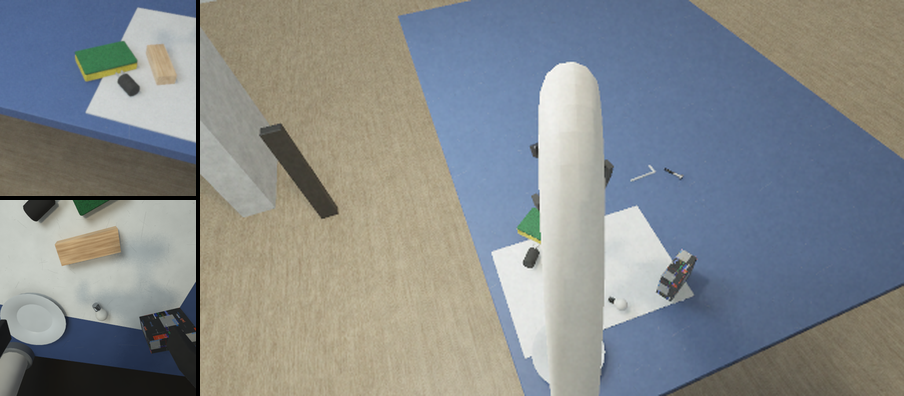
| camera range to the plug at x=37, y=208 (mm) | 233 |
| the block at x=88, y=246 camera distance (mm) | 268 |
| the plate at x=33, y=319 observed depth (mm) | 366 |
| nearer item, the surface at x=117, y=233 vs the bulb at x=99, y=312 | surface at x=117, y=233 |
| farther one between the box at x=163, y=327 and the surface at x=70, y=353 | surface at x=70, y=353 |
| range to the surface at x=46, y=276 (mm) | 317 |
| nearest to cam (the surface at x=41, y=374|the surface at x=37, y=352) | surface at x=37, y=352 |
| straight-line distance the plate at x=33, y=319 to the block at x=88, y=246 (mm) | 209 |
